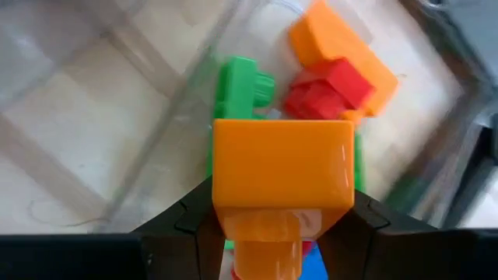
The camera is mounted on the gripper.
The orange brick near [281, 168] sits 1.8 inches from the gripper's fingertips.
